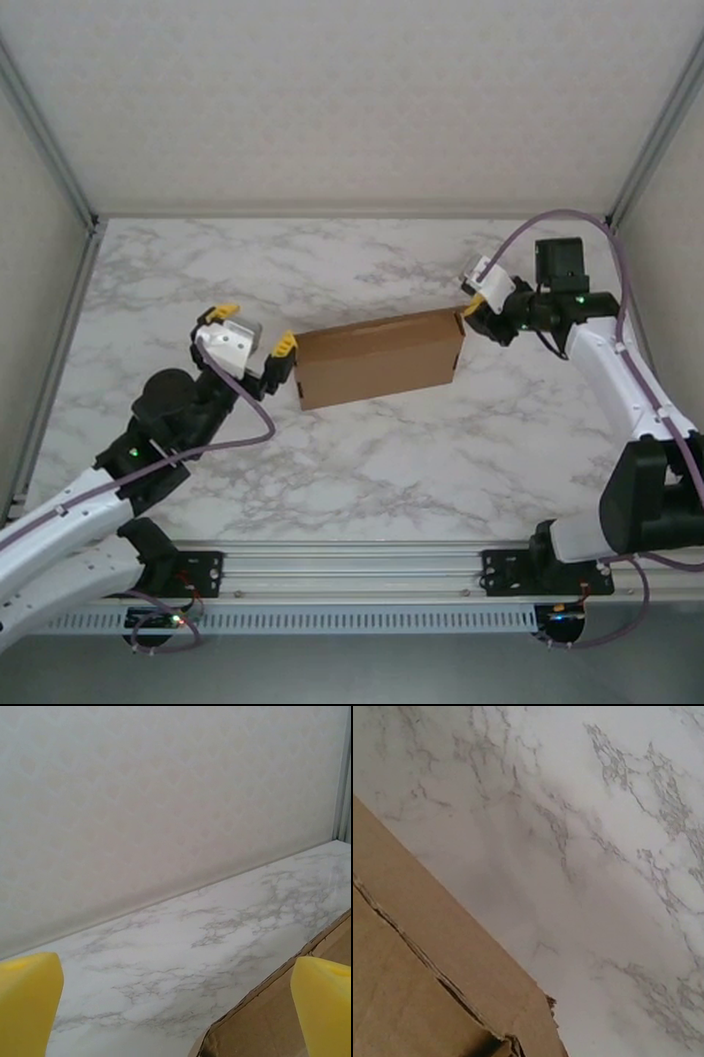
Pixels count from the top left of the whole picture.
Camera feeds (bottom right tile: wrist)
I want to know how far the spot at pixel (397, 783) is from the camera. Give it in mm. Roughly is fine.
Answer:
325 millimeters.
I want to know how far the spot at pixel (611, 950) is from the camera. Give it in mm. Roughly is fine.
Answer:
301 millimeters.
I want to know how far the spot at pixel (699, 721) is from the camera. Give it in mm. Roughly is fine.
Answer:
400 millimeters.
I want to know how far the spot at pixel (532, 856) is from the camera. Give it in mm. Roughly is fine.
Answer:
319 millimeters.
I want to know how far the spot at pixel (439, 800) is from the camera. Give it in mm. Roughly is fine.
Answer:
326 millimeters.
